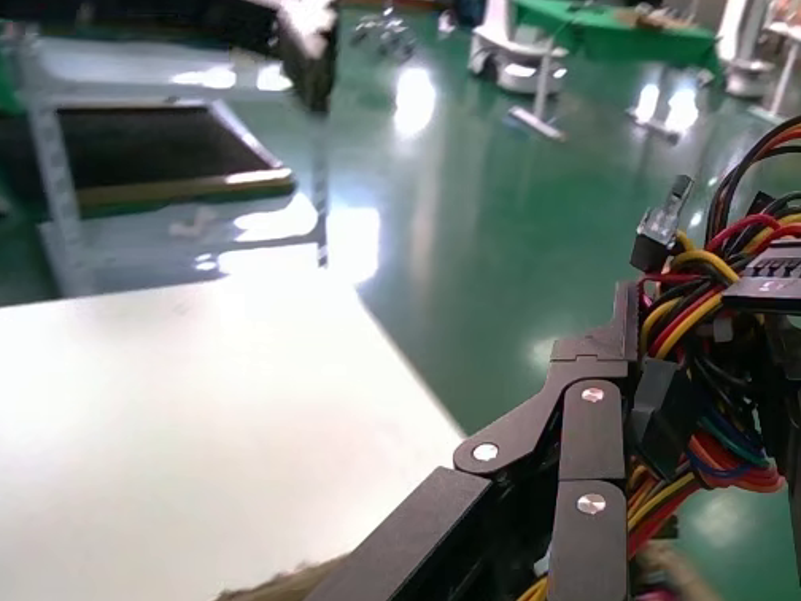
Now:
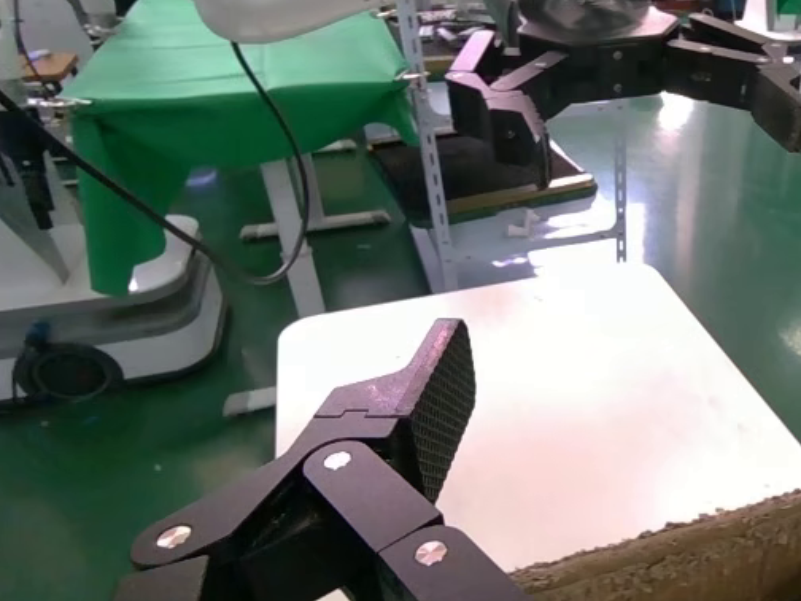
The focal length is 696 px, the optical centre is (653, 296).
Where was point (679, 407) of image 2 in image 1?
[350, 434]
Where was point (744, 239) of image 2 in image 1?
[474, 250]
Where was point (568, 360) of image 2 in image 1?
[213, 383]
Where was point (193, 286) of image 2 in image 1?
out of view
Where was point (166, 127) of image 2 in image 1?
out of view
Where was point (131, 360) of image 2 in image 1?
out of view
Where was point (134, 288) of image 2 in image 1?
out of view
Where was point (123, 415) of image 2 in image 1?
out of view
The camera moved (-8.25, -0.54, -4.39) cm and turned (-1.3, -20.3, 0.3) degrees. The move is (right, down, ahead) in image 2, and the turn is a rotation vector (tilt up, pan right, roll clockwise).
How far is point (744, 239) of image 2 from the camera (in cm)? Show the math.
Match in image 1: (474, 250)
Lens distortion: small
Without the rotation = (474, 250) rotated by (1.3, 20.3, -0.3) degrees = (724, 236)
Shift in x = 724 - 744 = -20 px
Pixels from centre = 724 - 653 = 71 px
Depth = (focal length * move right - pixels from centre * move ahead) / shift = (696 * (-8.25) - 71 * (-4.39)) / (-20) = (-5742 - (-311.69)) / (-20) = -5430.31 / (-20) = 271.5 cm
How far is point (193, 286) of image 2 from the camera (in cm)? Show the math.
Match in image 1: out of view, so can't triangulate
Depth by eye ~ 173.2 cm
